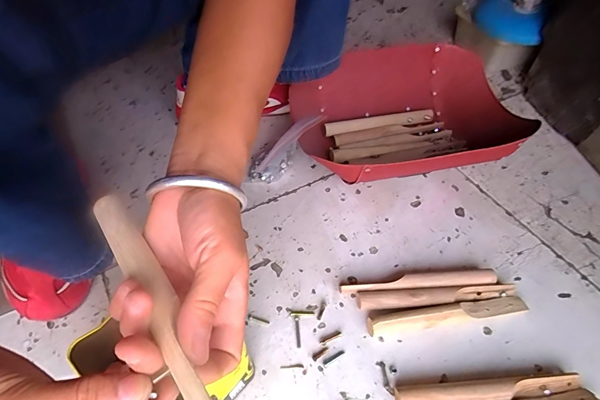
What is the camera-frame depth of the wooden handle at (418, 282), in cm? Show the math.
Edges: (341, 285), (497, 276)
Real size across the line of sight ≈ 18.0 cm
Size in the image = √((497 − 341)² + (285 − 276)²) = 156 px
Focal length ≈ 360 px
Distance from the camera = focal length × real size ÷ size in the image = 360 × 18.0 ÷ 156 = 41.5 cm
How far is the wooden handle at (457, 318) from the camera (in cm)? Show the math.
Edges: (367, 325), (525, 305)
Real size across the line of sight ≈ 17.3 cm
Size in the image = √((525 − 367)² + (325 − 305)²) = 159 px
Distance from the camera = focal length × real size ÷ size in the image = 360 × 17.3 ÷ 159 = 39.2 cm
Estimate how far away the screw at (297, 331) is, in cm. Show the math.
Edges: (296, 317), (299, 348)
Real size across the line of sight ≈ 3.3 cm
Size in the image = √((299 − 296)² + (348 − 317)²) = 31 px
Distance from the camera = focal length × real size ÷ size in the image = 360 × 3.3 ÷ 31 = 38.3 cm
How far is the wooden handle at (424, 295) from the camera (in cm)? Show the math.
Edges: (356, 302), (514, 292)
Real size across the line of sight ≈ 17.8 cm
Size in the image = √((514 − 356)² + (302 − 292)²) = 158 px
Distance from the camera = focal length × real size ÷ size in the image = 360 × 17.8 ÷ 158 = 40.6 cm
